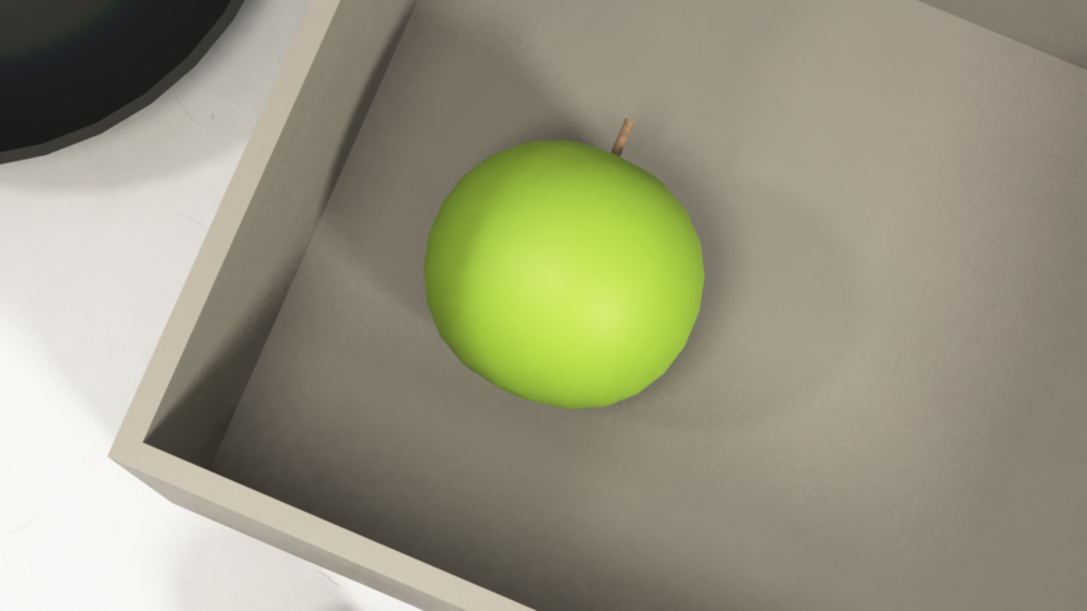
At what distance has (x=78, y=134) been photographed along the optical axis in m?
0.750

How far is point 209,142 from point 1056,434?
9.01 inches

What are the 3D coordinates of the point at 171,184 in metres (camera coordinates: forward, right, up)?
(0.786, -0.096, 0.031)

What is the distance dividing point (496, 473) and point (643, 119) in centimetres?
9.9

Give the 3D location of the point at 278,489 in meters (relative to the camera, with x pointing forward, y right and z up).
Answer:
(0.771, -0.067, -0.046)

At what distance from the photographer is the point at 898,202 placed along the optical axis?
783mm

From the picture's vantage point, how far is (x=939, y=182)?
0.784 m

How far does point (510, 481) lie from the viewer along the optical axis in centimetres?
77.2

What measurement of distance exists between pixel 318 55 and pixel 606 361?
0.346 ft

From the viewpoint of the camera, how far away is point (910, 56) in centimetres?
78.8

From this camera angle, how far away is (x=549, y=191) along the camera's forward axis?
71.8 centimetres

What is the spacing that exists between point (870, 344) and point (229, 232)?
19.2cm

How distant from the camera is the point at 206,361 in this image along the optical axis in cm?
69.6

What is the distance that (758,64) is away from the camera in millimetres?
788

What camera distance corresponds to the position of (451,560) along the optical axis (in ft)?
2.523

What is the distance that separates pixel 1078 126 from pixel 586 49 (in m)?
0.128

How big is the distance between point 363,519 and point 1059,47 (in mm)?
214

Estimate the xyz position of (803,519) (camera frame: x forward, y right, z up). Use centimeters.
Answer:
(77.1, 6.6, -5.4)
